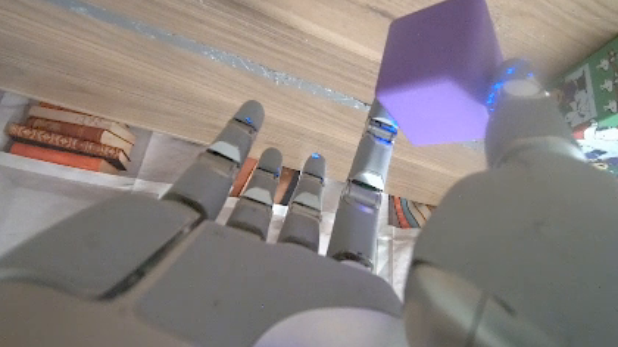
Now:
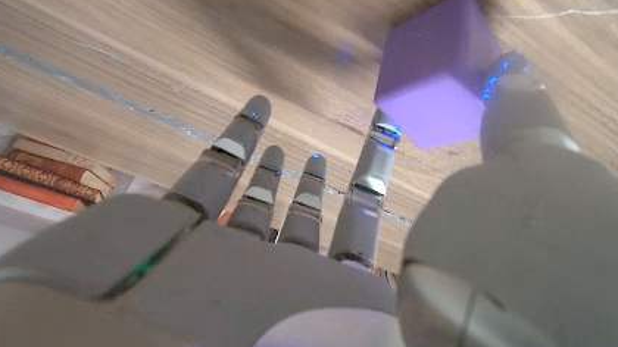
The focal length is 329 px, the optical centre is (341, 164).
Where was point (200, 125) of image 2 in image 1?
[224, 44]
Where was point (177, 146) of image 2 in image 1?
[198, 78]
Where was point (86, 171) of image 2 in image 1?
[104, 131]
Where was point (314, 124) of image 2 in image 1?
[343, 15]
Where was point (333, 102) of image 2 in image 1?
out of view
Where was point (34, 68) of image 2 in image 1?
[48, 2]
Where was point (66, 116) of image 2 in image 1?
[82, 64]
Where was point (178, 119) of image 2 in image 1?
[201, 41]
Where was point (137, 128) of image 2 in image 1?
[157, 64]
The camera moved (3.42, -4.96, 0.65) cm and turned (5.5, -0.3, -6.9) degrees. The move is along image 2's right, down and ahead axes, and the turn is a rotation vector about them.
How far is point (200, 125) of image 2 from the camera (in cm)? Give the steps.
In image 1: (224, 44)
Lens distortion: small, but non-square pixels can throw off triangulation
Depth by eye ≈ 29.6 cm
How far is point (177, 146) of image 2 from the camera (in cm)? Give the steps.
In image 1: (198, 78)
Lens distortion: small, but non-square pixels can throw off triangulation
Depth by eye ≈ 34.9 cm
